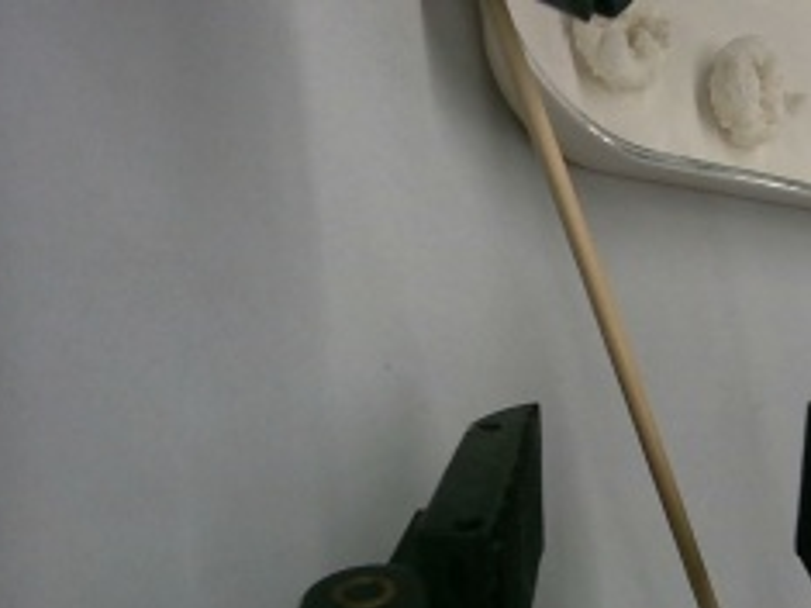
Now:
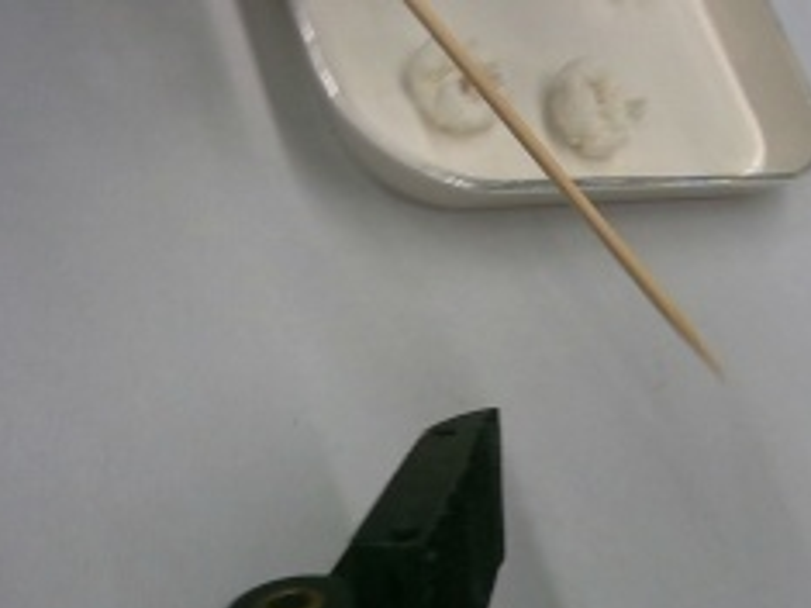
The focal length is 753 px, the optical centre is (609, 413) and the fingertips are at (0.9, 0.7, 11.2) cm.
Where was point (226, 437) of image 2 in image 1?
[315, 370]
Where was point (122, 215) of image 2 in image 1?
[246, 100]
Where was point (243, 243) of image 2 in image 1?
[368, 157]
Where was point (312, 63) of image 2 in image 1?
out of view
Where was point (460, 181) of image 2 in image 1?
[614, 141]
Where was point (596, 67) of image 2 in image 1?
[766, 50]
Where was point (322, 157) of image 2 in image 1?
[467, 80]
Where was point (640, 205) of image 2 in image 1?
[774, 207]
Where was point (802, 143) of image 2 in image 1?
out of view
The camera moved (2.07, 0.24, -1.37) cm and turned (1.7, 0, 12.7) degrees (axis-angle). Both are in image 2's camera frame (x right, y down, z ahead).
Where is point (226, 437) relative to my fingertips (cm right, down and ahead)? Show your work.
Match in image 1: (315, 370)
Lens distortion: small
With the camera's turn undone = (315, 370) rotated by (-1.7, 0, -12.7) degrees = (315, 458)
Parallax in x = 315 − 226 = 89 px
Pixels from centre = 315 − 609 = -294 px
Depth = (focal length × move right − pixels from centre × move ahead) ÷ parallax = (753 × 2.07 − (-294) × (-1.37)) ÷ 89 = (1558.71 − 402.78) ÷ 89 = 1155.93 ÷ 89 = 13.0 cm
Right of the camera = (x − centre x) × depth ÷ focal length = (226 − 609) × 13.0 ÷ 753 = -6.6 cm
Down from the camera = (y − centre y) × depth ÷ focal length = (437 − 413) × 13.0 ÷ 753 = 0.4 cm
From the fingertips = (right, down, depth) − fingertips = (-6.6, 0.4, 13.0) − (0.9, 0.7, 11.2) = (-7.5, -0.3, 1.8) cm
Between the fingers? no
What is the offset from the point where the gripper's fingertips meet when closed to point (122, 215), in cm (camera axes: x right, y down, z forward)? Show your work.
Match in image 1: (246, 100)
Lens distortion: small
With the camera's turn undone = (246, 100) rotated by (-1.7, 0, -12.7) degrees = (193, 212)
Parallax in x = 193 − 122 = 71 px
Pixels from centre = 193 − 609 = -416 px
Depth = (focal length × move right − pixels from centre × move ahead) ÷ parallax = (753 × 2.07 − (-416) × (-1.37)) ÷ 71 = (1558.71 − 569.92) ÷ 71 = 988.79 ÷ 71 = 13.9 cm
Right of the camera = (x − centre x) × depth ÷ focal length = (122 − 609) × 13.9 ÷ 753 = -9.0 cm
Down from the camera = (y − centre y) × depth ÷ focal length = (215 − 413) × 13.9 ÷ 753 = -3.7 cm
From the fingertips = (right, down, depth) − fingertips = (-9.0, -3.7, 13.9) − (0.9, 0.7, 11.2) = (-9.9, -4.4, 2.7) cm
Between the fingers? no
